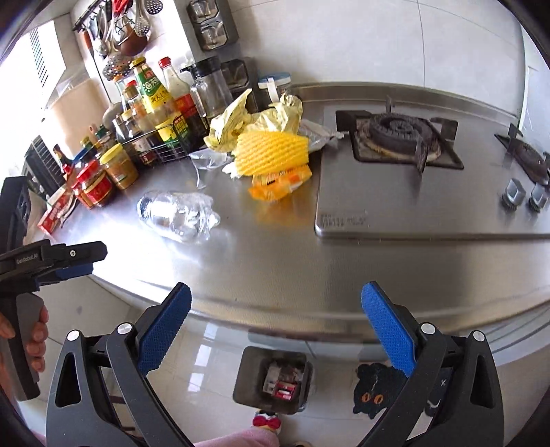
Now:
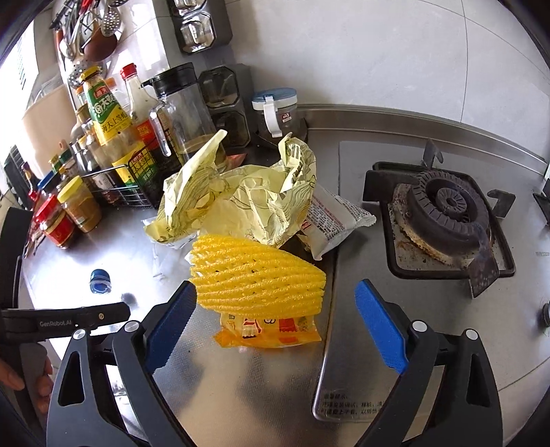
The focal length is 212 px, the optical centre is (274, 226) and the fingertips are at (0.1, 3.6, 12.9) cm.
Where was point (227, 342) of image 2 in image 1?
[257, 195]
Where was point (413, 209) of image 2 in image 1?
[371, 132]
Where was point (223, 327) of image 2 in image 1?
[254, 184]
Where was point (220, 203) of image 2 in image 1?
[248, 127]
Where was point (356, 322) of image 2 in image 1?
[337, 184]
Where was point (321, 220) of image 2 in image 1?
[308, 134]
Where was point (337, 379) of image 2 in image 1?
[328, 206]
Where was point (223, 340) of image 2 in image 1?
[255, 194]
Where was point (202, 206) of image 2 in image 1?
[238, 128]
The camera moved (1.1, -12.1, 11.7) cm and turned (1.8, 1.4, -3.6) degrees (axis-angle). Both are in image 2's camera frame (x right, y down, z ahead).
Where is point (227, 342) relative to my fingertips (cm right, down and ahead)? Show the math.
Match in image 1: (257, 195)
Lens distortion: too large to triangulate
Depth ≈ 14.0 cm
Right of the camera ≈ -3.6 cm
Down from the camera ≈ 8.8 cm
From the fingertips = (right, down, depth) − fingertips = (-3.6, 8.8, 14.0) − (0.1, 3.6, 12.9) = (-3.7, 5.2, 1.1) cm
Is that point where the fingertips would close? no
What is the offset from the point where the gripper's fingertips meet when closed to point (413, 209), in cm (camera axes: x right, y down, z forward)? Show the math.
Match in image 1: (371, 132)
Lens distortion: too large to triangulate
Depth ≈ 20.2 cm
Right of the camera ≈ 15.8 cm
Down from the camera ≈ -1.9 cm
From the fingertips = (right, down, depth) − fingertips = (15.8, -1.9, 20.2) − (0.1, 3.6, 12.9) = (15.7, -5.5, 7.3) cm
Is that point where the fingertips would close? no
